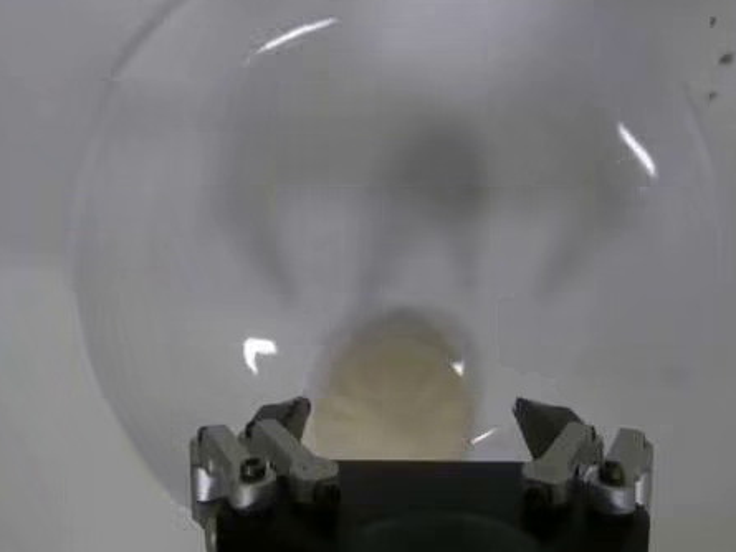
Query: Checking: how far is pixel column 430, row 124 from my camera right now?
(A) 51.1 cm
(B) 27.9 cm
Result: B
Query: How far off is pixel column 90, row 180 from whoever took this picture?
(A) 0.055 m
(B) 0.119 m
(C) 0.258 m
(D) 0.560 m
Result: C
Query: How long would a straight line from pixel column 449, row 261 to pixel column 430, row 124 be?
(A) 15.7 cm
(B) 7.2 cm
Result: B
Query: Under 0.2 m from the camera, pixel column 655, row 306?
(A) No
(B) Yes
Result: A
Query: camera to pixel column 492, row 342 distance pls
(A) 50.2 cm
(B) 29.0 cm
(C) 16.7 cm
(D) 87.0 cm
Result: B
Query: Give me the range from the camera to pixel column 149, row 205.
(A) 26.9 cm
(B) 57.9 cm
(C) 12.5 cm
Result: A
